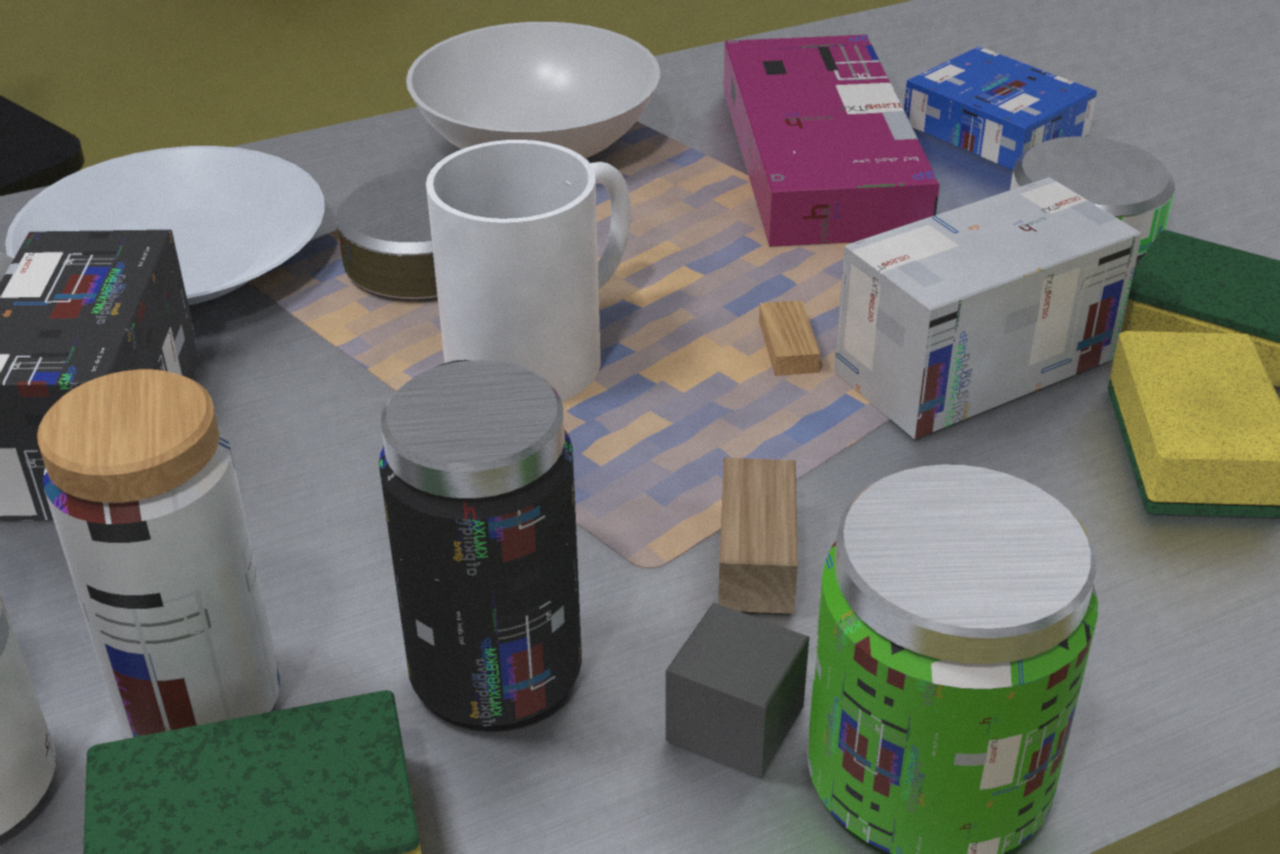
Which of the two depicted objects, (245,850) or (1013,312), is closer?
(245,850)

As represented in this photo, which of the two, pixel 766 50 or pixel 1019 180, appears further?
pixel 766 50

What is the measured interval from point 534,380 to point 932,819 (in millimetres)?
198

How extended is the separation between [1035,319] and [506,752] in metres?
0.316

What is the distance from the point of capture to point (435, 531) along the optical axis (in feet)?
1.702

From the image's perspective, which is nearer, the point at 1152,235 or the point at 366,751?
the point at 366,751

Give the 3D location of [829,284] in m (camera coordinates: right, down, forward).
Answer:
(0.099, -0.074, 0.818)

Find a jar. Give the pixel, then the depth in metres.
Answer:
(949, 659), 0.472 metres

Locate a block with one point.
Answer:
[789, 338]

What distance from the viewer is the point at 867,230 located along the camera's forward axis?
84.6 cm

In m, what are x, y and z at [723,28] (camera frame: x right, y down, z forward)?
(0.153, -0.731, 2.871)

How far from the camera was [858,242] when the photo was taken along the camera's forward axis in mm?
713

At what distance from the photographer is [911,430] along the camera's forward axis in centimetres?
71.3

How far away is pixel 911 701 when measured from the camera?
48.3 cm

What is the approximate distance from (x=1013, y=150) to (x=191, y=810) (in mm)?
610

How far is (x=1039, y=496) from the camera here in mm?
512

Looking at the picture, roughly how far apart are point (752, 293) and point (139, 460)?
39.6 cm

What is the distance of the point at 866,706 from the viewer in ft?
1.631

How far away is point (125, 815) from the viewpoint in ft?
1.661
